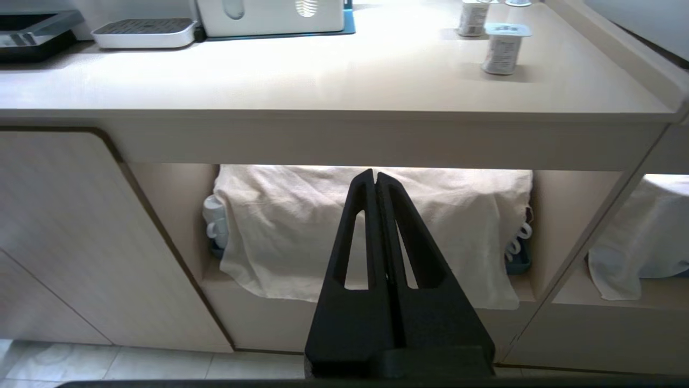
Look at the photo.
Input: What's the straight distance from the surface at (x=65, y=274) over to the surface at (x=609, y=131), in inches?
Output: 44.8 inches or so.
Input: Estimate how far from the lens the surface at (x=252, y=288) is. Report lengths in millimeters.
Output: Maybe 853 millimeters.
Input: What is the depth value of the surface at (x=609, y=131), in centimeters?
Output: Estimated at 47.7 centimeters.
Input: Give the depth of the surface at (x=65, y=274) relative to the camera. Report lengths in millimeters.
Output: The camera is 842 millimeters from the surface at (x=65, y=274).
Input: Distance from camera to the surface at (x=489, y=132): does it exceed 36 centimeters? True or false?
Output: True
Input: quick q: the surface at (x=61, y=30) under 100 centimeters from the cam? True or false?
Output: True
